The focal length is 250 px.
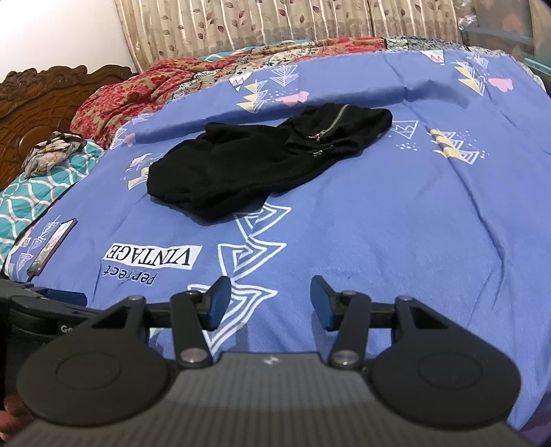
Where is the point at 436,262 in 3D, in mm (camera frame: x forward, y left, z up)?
(178, -136, -36)

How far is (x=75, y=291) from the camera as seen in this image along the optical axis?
262 mm

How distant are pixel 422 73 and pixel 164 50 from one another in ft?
4.79

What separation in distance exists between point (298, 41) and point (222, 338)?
4.338 ft

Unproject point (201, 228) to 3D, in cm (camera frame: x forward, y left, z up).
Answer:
(31.1, 8.9, -1.1)

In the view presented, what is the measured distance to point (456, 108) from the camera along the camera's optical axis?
1.396ft

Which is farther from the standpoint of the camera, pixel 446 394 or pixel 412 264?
pixel 412 264

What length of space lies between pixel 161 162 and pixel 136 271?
22.6 centimetres

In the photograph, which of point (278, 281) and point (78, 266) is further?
point (78, 266)

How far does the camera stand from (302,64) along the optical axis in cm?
60.2

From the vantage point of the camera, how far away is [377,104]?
508mm

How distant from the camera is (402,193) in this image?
10.27 inches

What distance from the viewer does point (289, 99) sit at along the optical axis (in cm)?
56.3

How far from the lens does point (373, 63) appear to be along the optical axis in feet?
1.74

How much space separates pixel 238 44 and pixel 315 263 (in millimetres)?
1393

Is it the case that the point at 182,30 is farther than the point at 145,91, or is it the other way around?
the point at 182,30

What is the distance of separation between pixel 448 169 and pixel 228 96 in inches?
22.94

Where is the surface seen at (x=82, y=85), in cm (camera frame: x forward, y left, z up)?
(93.8, 101.4, 72.2)

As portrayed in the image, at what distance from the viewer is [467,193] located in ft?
0.73

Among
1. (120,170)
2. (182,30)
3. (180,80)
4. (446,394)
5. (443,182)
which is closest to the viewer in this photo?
(446,394)

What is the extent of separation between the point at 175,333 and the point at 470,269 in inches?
8.33

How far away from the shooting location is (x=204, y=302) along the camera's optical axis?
89mm

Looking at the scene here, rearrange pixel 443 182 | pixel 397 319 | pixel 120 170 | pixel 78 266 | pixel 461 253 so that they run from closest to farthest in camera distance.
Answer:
pixel 397 319
pixel 461 253
pixel 443 182
pixel 78 266
pixel 120 170
